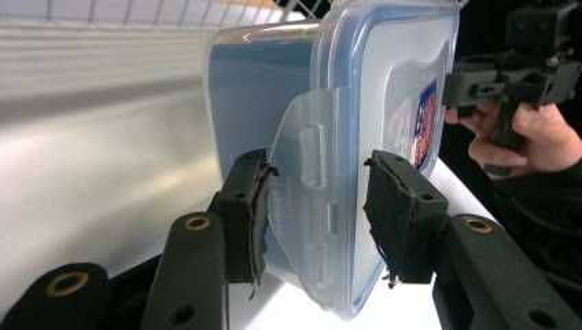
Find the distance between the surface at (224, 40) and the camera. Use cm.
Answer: 12.4
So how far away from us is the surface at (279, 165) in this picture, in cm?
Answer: 11.6
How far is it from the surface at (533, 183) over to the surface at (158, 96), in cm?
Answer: 34.9
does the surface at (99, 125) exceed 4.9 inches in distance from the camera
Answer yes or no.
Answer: Yes.
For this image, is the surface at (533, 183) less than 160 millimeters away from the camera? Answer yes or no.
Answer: No.
